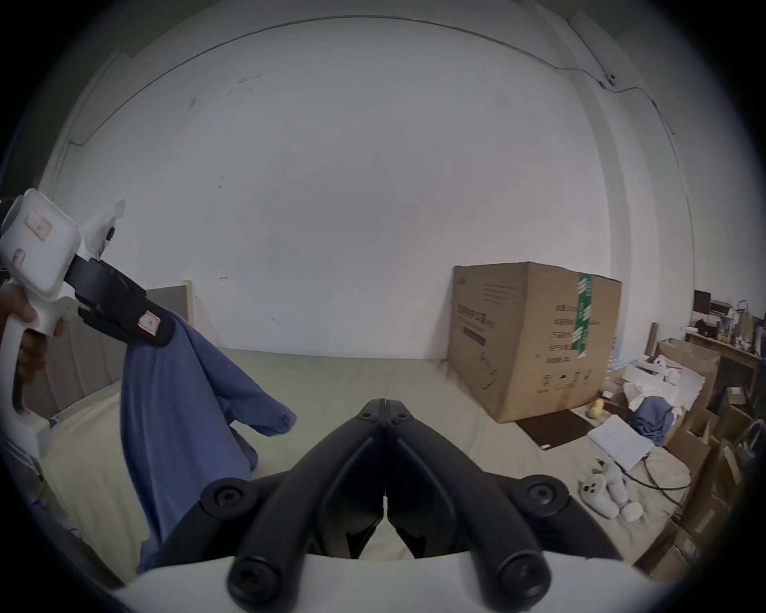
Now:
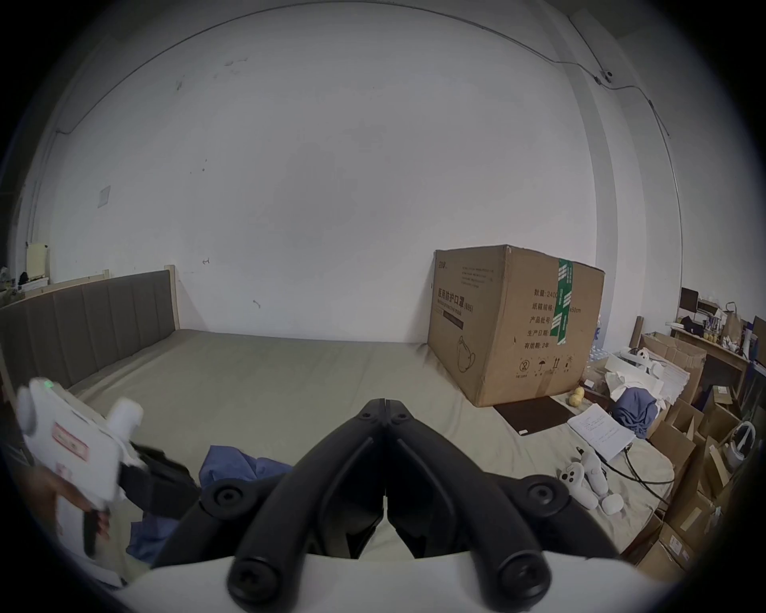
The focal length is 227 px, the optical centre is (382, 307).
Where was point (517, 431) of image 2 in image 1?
[540, 446]
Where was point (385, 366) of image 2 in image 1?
[406, 384]
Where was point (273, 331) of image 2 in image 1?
[292, 347]
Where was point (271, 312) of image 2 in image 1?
[289, 328]
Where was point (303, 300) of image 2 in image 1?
[322, 317]
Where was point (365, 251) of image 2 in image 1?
[384, 268]
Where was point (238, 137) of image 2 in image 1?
[254, 153]
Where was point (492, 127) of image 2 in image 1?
[504, 140]
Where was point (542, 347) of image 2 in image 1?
[563, 361]
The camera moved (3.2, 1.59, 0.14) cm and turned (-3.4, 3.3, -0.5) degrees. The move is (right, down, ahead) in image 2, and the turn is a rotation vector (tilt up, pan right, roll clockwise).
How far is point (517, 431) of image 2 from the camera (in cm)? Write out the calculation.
Same point in image 1: (540, 446)
Lens distortion: too large to triangulate
Depth ≈ 49.2 cm
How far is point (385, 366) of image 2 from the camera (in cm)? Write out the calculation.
Same point in image 1: (406, 384)
Lens distortion: small
With the camera's turn undone = (406, 384) rotated by (3.4, -3.3, 0.5) degrees = (392, 369)
Shift in x = 392 - 385 = 7 px, too small to triangulate
Depth ≈ 88.0 cm
